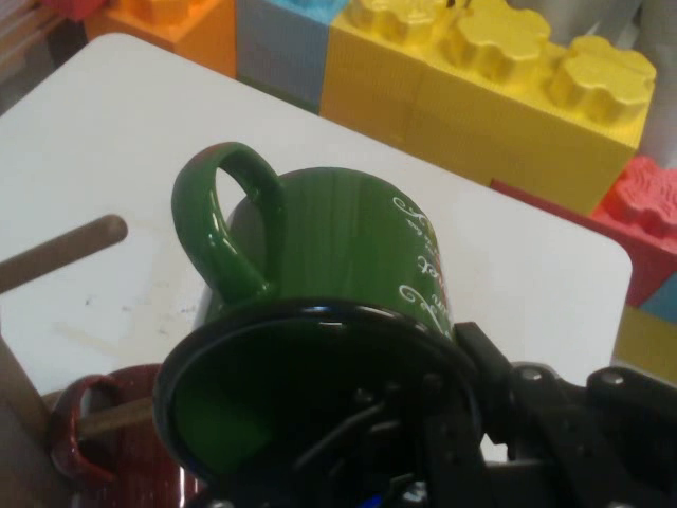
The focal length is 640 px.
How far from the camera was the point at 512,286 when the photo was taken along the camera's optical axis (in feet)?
1.867

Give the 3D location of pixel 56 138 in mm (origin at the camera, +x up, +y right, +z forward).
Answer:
(108, -264, 603)

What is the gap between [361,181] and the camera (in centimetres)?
19.2

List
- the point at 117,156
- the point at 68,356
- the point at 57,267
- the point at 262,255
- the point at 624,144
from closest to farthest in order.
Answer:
the point at 262,255 < the point at 57,267 < the point at 68,356 < the point at 117,156 < the point at 624,144

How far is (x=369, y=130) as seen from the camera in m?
1.048

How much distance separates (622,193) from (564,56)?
22.3 cm

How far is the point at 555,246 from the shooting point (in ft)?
1.996

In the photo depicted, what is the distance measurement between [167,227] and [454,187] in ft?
0.912

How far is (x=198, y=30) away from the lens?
0.914m

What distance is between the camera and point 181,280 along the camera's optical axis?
529 millimetres

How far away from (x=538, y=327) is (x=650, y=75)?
1.791 ft

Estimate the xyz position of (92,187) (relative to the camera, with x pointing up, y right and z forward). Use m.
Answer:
(0.058, -0.220, 0.575)

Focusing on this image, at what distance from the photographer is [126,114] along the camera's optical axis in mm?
634

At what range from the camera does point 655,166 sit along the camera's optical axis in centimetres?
101.3

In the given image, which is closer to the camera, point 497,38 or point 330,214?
point 330,214

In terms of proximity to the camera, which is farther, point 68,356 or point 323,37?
point 323,37

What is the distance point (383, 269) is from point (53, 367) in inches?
15.54
